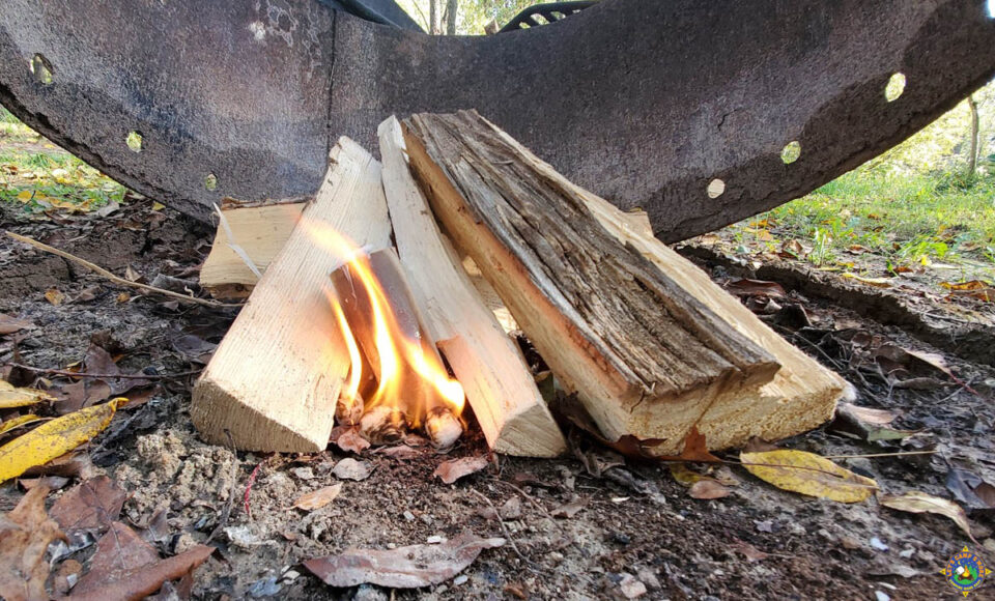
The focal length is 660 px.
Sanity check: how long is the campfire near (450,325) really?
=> 47.7 centimeters
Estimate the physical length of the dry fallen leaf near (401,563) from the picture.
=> 10.4 centimeters
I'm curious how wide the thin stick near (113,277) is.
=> 0.6 centimeters
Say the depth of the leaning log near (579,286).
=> 46.2 centimeters
